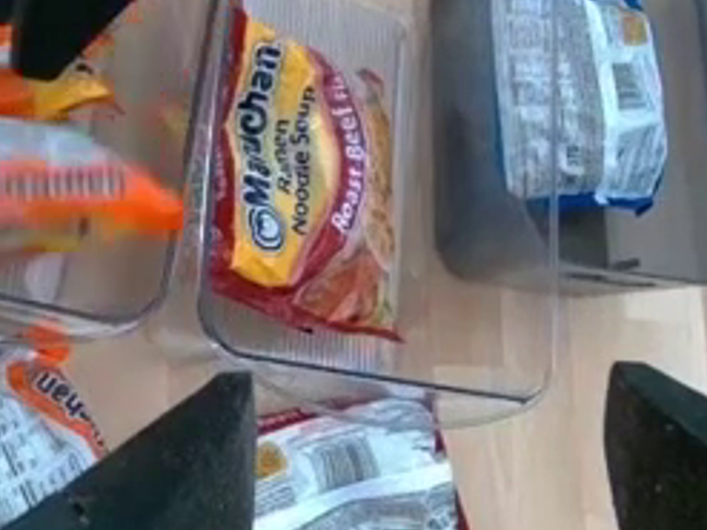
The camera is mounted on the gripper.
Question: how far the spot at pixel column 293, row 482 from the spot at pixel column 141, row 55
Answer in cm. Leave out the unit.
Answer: 19.8

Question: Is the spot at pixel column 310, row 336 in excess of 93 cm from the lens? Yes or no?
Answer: No

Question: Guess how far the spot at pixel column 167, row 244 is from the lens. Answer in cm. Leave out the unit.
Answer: 30.8

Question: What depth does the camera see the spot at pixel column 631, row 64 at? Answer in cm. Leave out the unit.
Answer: 51.4

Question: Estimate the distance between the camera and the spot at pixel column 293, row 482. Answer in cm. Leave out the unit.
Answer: 38.5

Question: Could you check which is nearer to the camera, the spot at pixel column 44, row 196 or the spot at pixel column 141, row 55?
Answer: spot at pixel column 44, row 196

